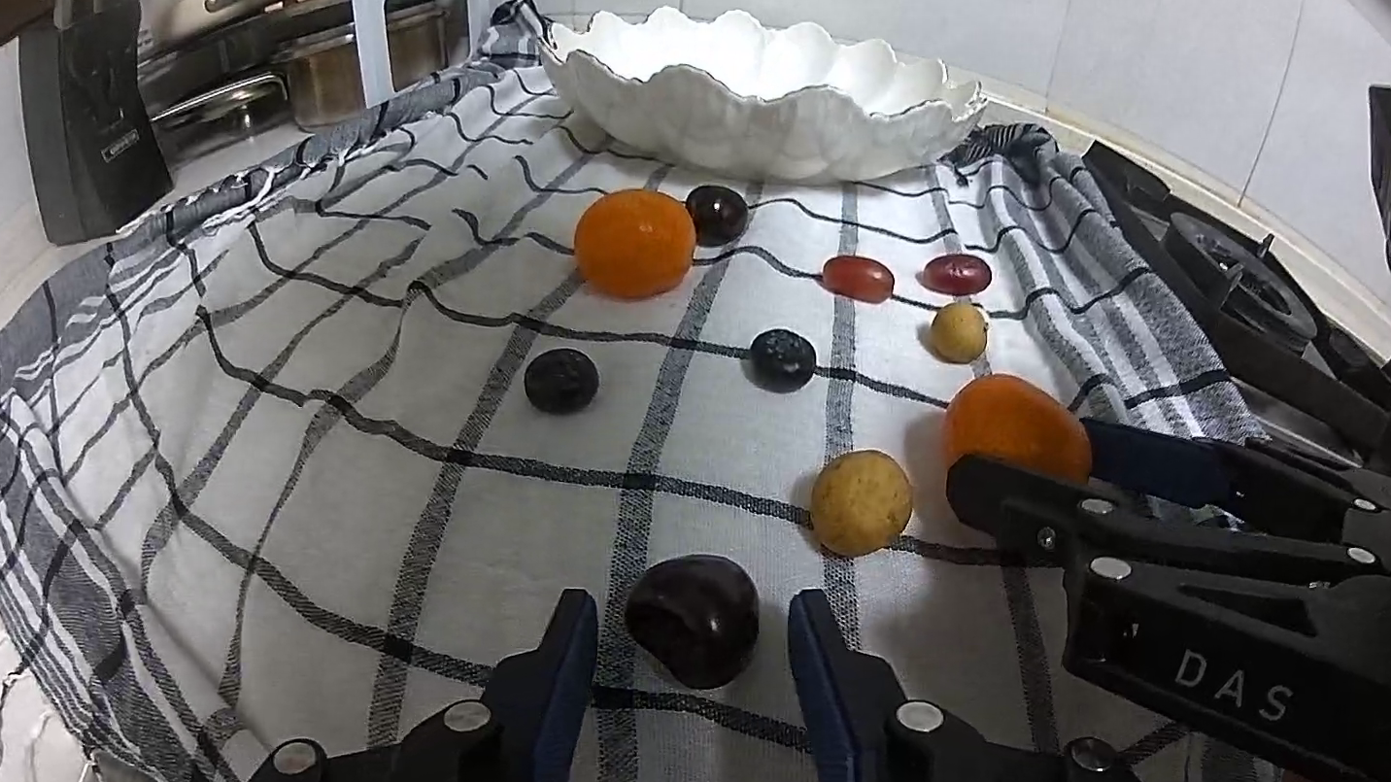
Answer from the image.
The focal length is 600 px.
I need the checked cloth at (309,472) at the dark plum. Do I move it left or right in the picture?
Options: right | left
right
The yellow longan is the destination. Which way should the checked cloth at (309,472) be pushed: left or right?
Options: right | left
right
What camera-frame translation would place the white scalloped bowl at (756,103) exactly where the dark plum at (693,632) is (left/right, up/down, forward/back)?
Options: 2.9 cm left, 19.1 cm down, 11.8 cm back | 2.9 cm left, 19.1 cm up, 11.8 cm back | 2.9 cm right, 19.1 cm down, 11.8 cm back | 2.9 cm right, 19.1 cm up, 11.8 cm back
2.9 cm left, 19.1 cm down, 11.8 cm back
